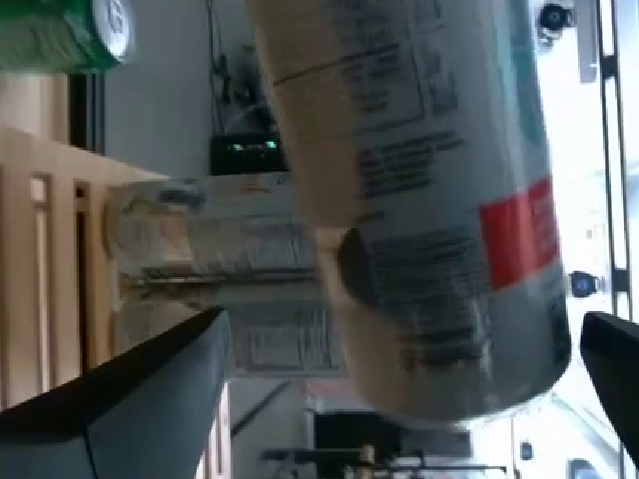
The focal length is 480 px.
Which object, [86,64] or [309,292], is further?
[86,64]

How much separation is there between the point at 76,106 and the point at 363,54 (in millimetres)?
507

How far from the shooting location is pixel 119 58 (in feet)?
1.24

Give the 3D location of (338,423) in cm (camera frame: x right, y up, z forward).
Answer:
(18.4, -166.2, 432.5)

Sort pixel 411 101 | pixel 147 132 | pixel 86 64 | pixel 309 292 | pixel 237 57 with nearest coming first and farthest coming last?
pixel 411 101 < pixel 309 292 < pixel 86 64 < pixel 147 132 < pixel 237 57

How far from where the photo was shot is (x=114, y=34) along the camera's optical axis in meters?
0.37

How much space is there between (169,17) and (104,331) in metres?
2.62

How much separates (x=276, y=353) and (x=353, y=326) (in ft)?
0.54

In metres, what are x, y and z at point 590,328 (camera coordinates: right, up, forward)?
(0.059, -0.019, 0.098)

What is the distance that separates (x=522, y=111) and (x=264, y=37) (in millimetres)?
50

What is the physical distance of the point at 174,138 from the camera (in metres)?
2.54

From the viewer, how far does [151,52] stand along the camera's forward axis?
2361 millimetres

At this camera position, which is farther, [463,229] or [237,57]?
[237,57]

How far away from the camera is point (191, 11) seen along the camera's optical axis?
9.080 feet

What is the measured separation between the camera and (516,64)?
0.08 m

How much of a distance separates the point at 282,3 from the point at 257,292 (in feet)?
0.64

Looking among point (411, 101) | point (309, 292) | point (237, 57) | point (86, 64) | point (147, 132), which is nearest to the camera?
point (411, 101)

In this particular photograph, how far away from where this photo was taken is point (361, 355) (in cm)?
10.1

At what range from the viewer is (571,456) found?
3.40m

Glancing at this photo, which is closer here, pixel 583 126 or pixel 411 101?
pixel 411 101

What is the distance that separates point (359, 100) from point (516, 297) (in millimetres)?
47

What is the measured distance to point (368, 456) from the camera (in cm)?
363.1

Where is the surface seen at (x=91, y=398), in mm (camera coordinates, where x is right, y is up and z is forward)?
(-31, -22, 69)
